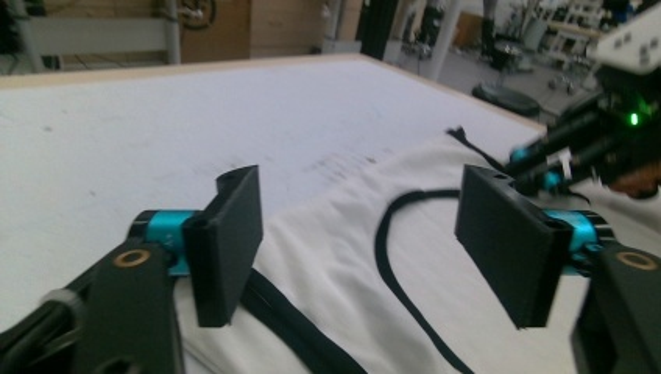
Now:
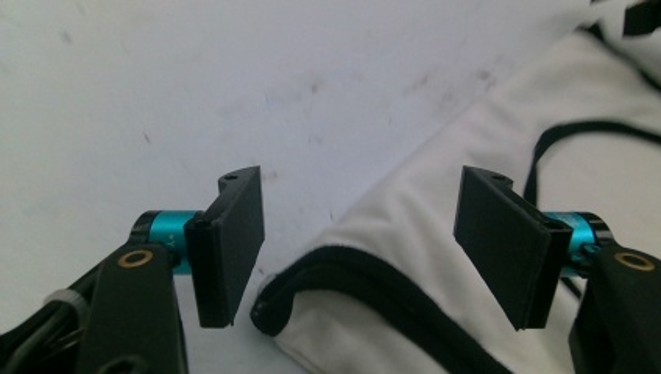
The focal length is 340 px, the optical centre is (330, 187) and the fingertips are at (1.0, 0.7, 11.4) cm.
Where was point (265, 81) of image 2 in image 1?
[195, 160]
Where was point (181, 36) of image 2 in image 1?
[137, 130]
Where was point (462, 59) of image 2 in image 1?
[354, 149]
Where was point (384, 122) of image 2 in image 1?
[283, 188]
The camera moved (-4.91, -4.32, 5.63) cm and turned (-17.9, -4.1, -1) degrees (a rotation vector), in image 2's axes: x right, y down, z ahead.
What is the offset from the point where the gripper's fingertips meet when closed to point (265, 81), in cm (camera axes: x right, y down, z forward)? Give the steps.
In image 1: (195, 160)
Lens distortion: small
Corrected for the turn = (195, 160) rotated by (17.9, 4.1, 1) degrees = (215, 46)
Disparity in x = 215 - 265 = -50 px
Pixels from centre = 215 - 330 = -115 px
Depth = (focal length * move right - pixels from centre * move ahead) / disparity = (340 * (-4.91) - (-115) * 5.63) / (-50) = (-1669.4 - (-647.45)) / (-50) = -1021.95 / (-50) = 20.4 cm
Right of the camera = (x - centre x) * depth / focal length = (265 - 330) * 20.4 / 340 = -3.9 cm
Down from the camera = (y - centre y) * depth / focal length = (81 - 187) * 20.4 / 340 = -6.4 cm
From the fingertips = (right, down, depth) - fingertips = (-3.9, -6.4, 20.4) - (1.0, 0.7, 11.4) = (-4.9, -7.1, 9.0) cm
Is that point where the fingertips would close? no
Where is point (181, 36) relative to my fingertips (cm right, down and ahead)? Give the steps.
In image 1: (137, 130)
Lens distortion: small
Corrected for the turn = (137, 130) rotated by (17.9, 4.1, 1) degrees = (151, 12)
Disparity in x = 151 - 181 = -30 px
Pixels from centre = 151 - 330 = -179 px
Depth = (focal length * move right - pixels from centre * move ahead) / disparity = (340 * (-4.91) - (-179) * 5.63) / (-30) = (-1669.4 - (-1007.77)) / (-30) = -661.63 / (-30) = 22.1 cm
Right of the camera: about -9.8 cm
Down from the camera: about -9.9 cm
From the fingertips = (right, down, depth) - fingertips = (-9.8, -9.9, 22.1) - (1.0, 0.7, 11.4) = (-10.8, -10.6, 10.7) cm
Is that point where the fingertips would close? no
